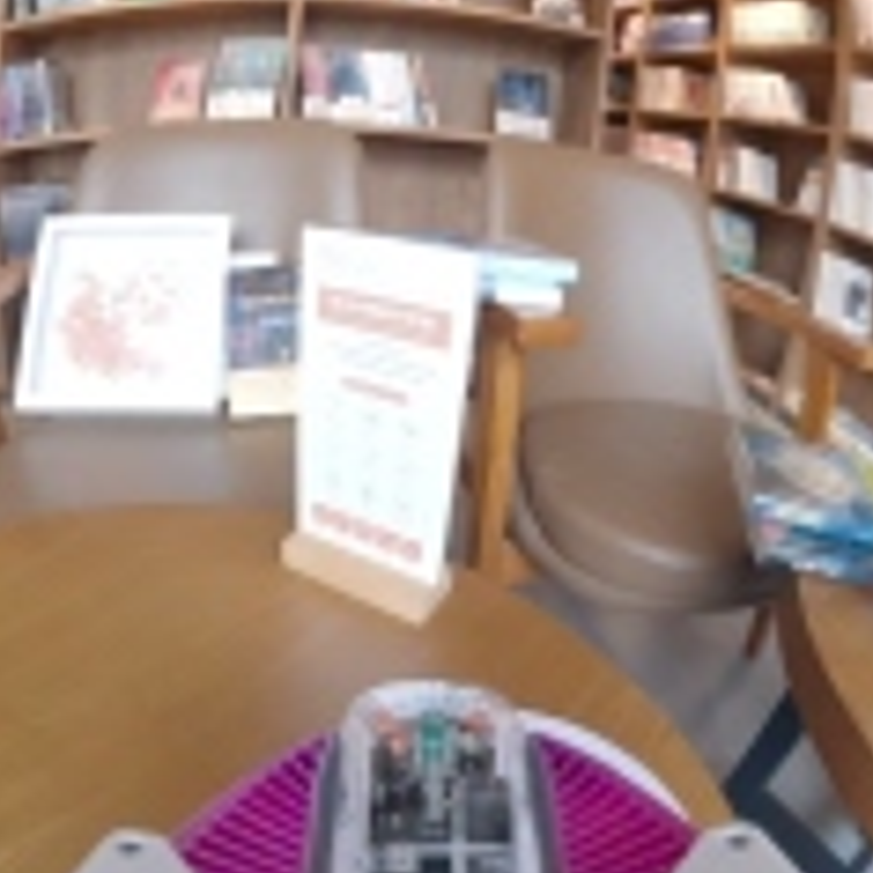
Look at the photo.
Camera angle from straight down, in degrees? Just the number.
64
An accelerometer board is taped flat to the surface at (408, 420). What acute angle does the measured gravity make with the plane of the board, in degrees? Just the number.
3
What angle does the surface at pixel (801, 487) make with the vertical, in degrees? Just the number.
88
